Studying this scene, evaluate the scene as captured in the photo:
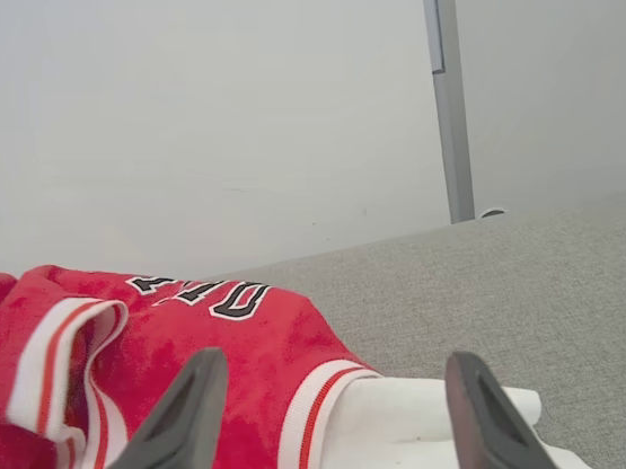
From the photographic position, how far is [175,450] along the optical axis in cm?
8.1

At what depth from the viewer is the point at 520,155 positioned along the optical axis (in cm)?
64.6

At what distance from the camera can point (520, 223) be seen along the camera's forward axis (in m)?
0.423

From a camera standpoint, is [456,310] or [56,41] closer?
[456,310]

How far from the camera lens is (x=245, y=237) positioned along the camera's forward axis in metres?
0.663

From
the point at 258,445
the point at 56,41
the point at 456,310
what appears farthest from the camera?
the point at 56,41

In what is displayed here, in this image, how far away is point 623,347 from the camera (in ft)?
0.893

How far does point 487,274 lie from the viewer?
1.195 ft

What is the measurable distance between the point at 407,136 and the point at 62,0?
380mm

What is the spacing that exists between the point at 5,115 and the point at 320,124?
336 millimetres

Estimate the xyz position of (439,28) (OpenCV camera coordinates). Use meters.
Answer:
(0.133, -0.217, 0.597)

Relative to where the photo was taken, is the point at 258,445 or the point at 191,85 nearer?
the point at 258,445

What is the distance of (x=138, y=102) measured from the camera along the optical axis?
23.84 inches

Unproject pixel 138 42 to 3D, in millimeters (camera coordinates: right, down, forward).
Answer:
(-179, -196, 585)

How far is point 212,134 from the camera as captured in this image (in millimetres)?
621

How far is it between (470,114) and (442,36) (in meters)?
0.090

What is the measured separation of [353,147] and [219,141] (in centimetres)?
14.9

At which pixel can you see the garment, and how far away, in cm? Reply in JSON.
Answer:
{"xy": [241, 337], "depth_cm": 24.1}
